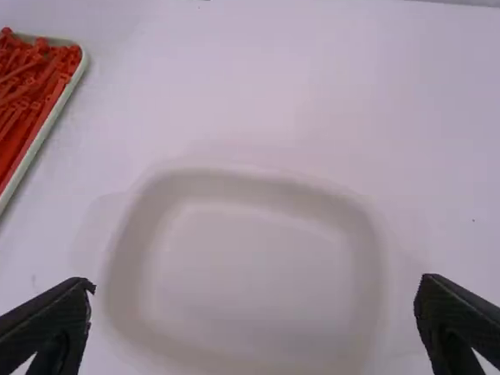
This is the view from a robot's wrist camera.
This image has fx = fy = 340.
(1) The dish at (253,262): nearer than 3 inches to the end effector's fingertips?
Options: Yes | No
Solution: No
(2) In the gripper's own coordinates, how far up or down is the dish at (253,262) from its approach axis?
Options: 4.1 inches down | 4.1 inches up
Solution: 4.1 inches down
